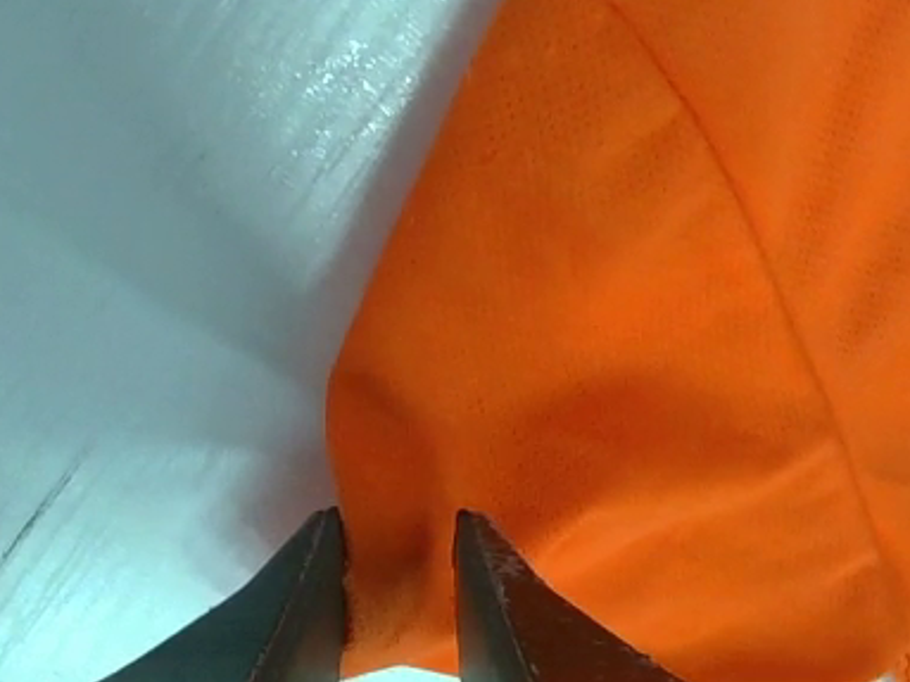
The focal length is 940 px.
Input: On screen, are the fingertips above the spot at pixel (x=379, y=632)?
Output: Yes.
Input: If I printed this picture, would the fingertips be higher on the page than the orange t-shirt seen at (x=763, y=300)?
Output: No.
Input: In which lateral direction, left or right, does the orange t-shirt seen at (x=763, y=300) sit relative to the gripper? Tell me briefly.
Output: Going by the photo, right.
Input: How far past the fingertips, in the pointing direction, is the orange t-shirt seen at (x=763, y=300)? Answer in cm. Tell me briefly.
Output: About 4.1 centimeters, forward only.
